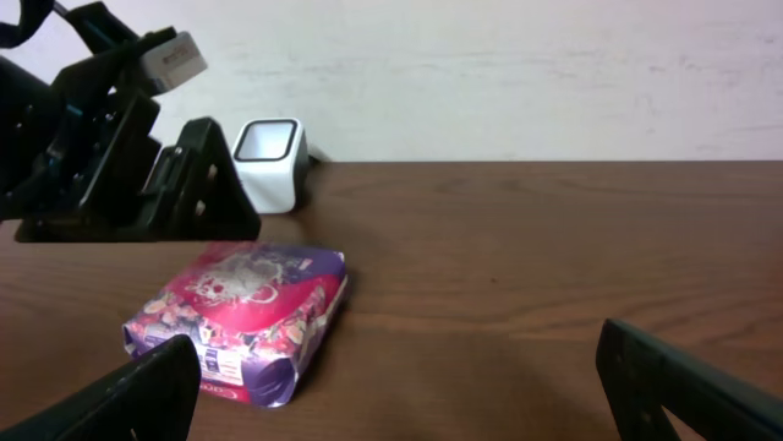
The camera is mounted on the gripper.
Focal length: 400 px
The Euclidean distance from the gripper fingertips to the purple packet seen at (251, 300) is 8.0 in.
